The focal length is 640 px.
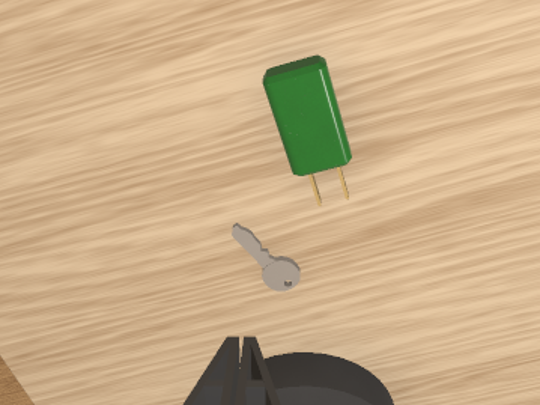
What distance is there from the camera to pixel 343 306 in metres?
0.328

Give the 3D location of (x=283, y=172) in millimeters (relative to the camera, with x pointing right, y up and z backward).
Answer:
(6, 14, -290)

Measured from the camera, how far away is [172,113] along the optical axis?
278 mm

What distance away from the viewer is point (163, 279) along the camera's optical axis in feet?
1.061

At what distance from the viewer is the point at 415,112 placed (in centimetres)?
27.3

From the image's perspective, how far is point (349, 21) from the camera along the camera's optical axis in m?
0.254

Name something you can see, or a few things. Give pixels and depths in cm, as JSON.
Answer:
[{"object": "key", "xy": [268, 262], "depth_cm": 31.2}, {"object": "plug", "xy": [309, 118], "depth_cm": 26.0}]

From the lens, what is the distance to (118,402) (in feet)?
1.210

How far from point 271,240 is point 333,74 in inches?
3.45

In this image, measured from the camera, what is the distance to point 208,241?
12.24 inches

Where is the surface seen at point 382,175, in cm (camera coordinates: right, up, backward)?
(5.1, 1.2, -28.9)

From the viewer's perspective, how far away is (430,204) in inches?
11.64
